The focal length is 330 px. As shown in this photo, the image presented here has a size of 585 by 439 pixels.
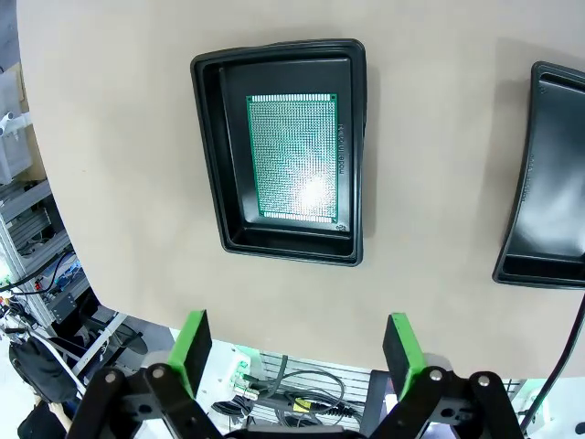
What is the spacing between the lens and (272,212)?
0.323 metres

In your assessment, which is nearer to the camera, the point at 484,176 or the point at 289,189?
the point at 484,176

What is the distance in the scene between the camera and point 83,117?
1.098ft

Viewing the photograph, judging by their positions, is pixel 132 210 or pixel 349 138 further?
pixel 132 210

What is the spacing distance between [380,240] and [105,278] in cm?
45.0

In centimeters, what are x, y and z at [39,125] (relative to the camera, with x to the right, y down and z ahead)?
(-37.8, -15.4, 36.7)

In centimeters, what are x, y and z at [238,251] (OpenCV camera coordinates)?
(-5.4, 2.3, 32.1)

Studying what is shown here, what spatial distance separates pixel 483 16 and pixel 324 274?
0.288 m

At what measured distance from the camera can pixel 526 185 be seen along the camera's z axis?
0.229 meters

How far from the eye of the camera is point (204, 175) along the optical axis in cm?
32.6

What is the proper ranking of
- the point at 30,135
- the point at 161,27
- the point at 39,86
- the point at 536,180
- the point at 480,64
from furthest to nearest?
the point at 30,135 > the point at 39,86 > the point at 161,27 > the point at 536,180 > the point at 480,64

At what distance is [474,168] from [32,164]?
5.703 ft

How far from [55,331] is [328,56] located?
2694 mm

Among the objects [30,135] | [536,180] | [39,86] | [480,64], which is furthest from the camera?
[30,135]

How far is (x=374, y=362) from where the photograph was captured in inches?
15.50

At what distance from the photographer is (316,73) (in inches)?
9.56

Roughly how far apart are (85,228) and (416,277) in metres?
0.469

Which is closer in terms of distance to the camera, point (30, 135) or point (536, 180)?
point (536, 180)

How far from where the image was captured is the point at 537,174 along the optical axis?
0.727 ft

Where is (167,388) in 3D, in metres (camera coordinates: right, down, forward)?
(-0.037, 0.048, 0.085)

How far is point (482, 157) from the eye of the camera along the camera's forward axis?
235mm

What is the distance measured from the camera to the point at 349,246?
299 millimetres

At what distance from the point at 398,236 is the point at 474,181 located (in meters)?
0.088
